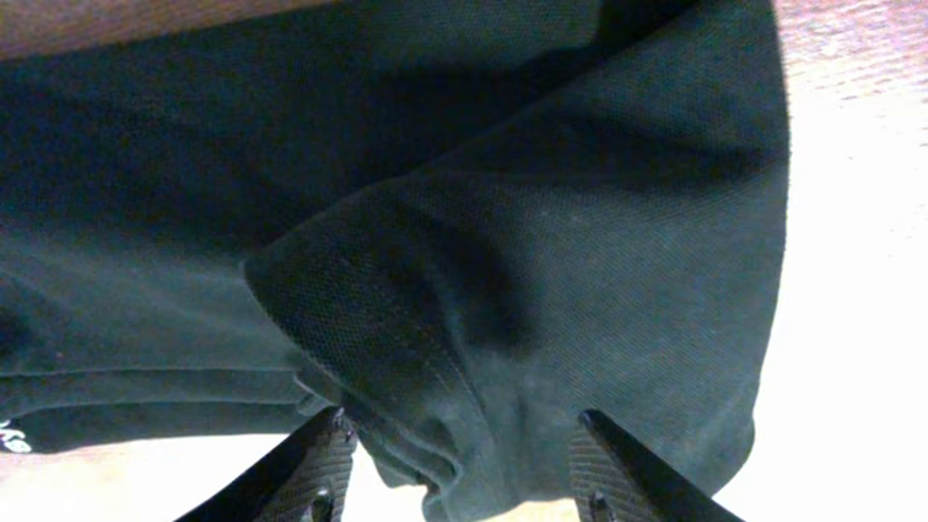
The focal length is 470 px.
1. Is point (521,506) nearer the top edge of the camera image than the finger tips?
No.
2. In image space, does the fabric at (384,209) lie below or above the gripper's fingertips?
Above.
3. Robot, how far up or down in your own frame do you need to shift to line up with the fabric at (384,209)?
Up: 34 mm.
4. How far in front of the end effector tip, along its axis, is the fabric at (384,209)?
39 mm.
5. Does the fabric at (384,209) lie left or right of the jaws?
Left.
